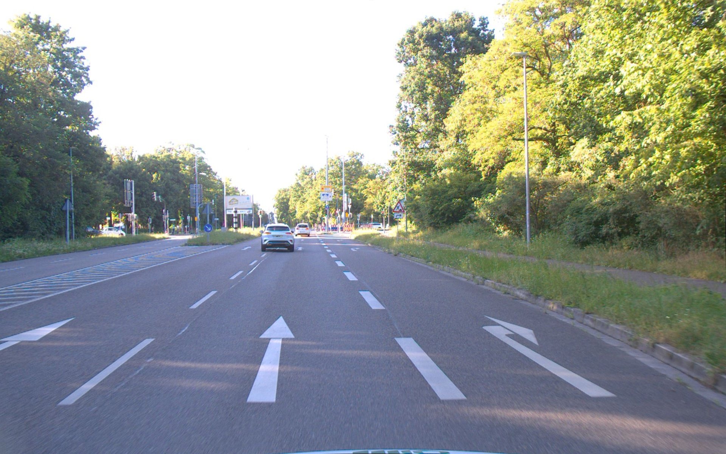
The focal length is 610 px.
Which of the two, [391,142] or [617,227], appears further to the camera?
[391,142]

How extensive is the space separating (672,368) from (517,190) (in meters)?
22.4

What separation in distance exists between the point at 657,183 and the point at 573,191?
37.5ft

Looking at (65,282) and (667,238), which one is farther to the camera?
(667,238)

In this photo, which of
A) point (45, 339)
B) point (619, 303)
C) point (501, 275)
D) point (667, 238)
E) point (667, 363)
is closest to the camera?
point (667, 363)

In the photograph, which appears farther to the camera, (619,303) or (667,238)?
(667,238)

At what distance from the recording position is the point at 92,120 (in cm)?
6900

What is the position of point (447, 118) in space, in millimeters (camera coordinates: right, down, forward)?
(6808, -8675, 52827)

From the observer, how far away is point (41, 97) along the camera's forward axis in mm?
50145

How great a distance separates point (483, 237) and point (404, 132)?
26513 mm

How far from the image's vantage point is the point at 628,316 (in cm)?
885

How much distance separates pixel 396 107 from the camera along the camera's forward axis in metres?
60.6

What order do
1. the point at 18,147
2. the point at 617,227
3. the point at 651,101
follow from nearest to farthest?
the point at 651,101 → the point at 617,227 → the point at 18,147

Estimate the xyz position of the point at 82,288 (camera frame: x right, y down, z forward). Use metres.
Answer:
(-7.00, 1.51, 14.95)

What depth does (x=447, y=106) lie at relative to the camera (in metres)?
57.5

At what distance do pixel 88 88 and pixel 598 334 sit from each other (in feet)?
200

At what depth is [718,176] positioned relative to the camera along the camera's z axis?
1419 centimetres

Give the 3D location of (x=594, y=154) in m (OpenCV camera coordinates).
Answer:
(8.88, -2.55, 23.98)

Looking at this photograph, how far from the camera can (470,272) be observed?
61.1 ft

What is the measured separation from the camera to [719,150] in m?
15.1

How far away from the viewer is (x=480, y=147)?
33.0 meters

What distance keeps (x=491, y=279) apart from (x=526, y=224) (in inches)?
583

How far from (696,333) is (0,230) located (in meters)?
46.7
